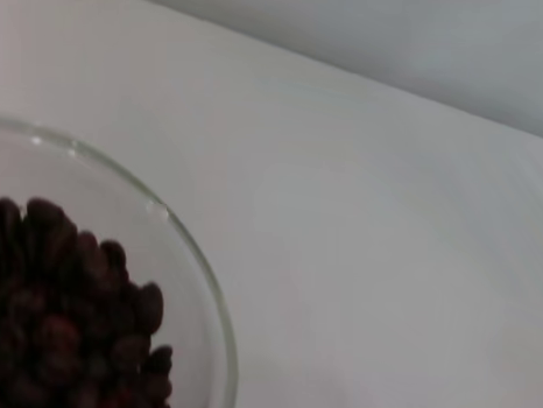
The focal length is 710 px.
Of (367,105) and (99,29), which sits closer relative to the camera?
(99,29)

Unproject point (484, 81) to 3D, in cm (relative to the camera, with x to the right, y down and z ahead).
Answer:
(17.0, -9.8, 57.1)

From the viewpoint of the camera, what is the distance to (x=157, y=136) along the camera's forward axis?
31.1 cm

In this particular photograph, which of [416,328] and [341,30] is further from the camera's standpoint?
[341,30]

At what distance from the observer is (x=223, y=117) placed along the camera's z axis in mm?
354

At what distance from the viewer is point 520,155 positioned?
603 millimetres

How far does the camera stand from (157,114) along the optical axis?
32.1cm

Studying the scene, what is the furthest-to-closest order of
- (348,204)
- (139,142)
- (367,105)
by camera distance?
(367,105)
(348,204)
(139,142)

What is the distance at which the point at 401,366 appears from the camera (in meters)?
0.323

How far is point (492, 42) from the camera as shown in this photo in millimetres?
534

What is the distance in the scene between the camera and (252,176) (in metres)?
0.339

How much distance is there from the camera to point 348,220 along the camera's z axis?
0.370 meters

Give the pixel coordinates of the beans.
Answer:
(23, 332)

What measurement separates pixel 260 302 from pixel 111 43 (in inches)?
5.54

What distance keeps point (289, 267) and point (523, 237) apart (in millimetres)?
253

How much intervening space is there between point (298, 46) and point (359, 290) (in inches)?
7.65

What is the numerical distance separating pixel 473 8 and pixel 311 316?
0.291 metres

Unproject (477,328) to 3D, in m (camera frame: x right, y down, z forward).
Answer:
(0.111, 0.067, 0.386)
